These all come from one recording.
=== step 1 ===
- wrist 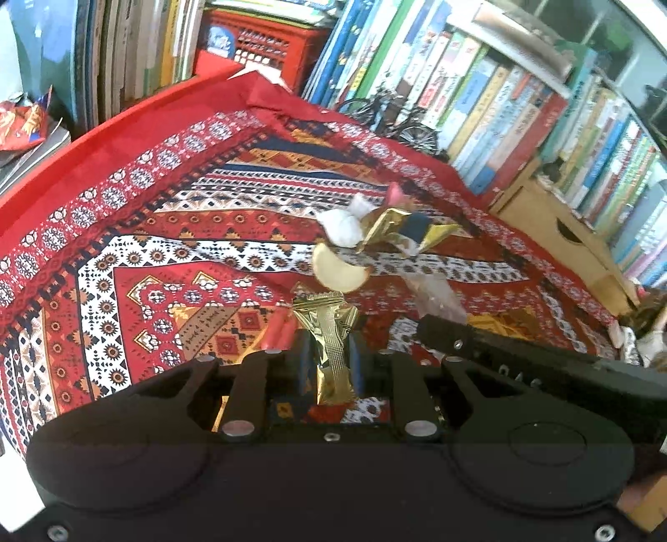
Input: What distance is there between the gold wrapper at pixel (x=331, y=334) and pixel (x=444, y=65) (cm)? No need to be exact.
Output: 43 cm.
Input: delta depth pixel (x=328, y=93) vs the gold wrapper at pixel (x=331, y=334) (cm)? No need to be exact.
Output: 30 cm.
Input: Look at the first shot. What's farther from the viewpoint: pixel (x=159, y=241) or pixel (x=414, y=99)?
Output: Pixel (x=414, y=99).
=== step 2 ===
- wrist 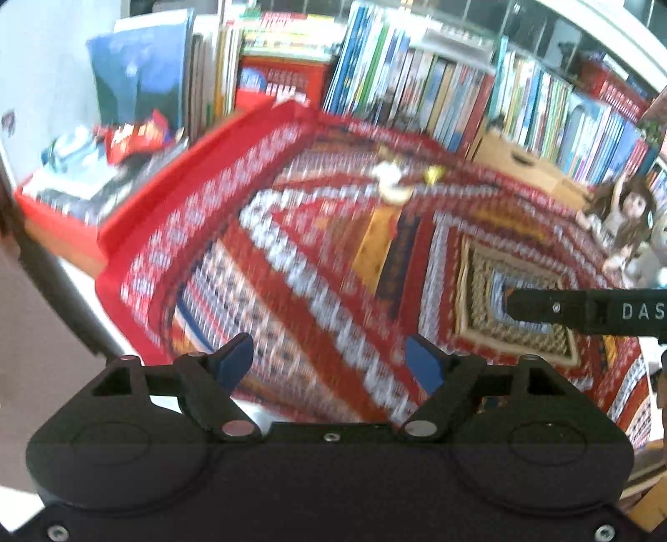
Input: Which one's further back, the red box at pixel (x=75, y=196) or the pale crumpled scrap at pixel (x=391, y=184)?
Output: The pale crumpled scrap.
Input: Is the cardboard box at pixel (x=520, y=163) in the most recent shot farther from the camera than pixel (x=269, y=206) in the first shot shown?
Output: Yes.
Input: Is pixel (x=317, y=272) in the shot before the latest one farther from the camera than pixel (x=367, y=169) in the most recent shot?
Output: No.
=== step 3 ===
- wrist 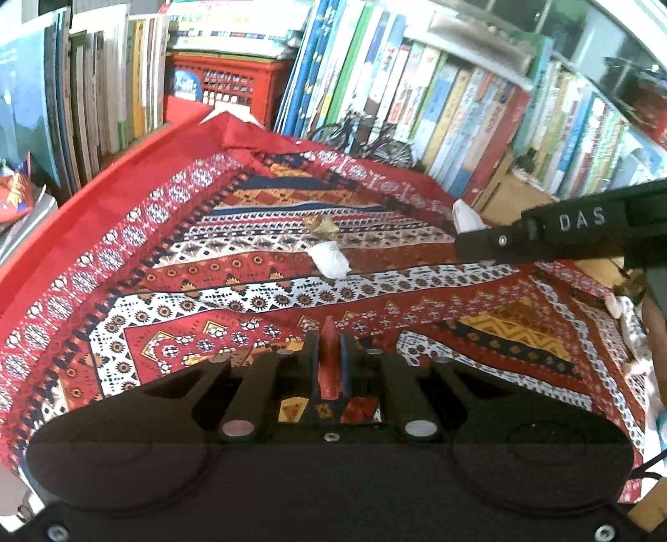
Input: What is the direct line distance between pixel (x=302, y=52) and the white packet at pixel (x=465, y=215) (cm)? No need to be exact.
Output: 37 cm.
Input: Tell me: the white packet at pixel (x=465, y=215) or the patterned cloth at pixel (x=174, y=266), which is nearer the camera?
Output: The white packet.
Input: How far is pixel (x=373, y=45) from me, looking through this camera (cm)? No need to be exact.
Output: 37 cm.
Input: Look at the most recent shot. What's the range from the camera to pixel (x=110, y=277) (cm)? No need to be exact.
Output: 26 cm.
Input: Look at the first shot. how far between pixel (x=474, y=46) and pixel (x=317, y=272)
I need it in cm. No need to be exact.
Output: 39 cm.
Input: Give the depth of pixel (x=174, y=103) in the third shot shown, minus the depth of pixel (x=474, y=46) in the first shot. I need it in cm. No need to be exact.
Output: 13 cm.
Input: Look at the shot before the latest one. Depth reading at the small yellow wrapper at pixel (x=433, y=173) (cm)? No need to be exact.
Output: 59 cm.
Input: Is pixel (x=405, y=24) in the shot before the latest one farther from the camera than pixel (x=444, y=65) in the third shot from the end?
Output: Yes.
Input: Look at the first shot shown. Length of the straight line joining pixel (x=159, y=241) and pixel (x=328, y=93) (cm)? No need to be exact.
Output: 35 cm.
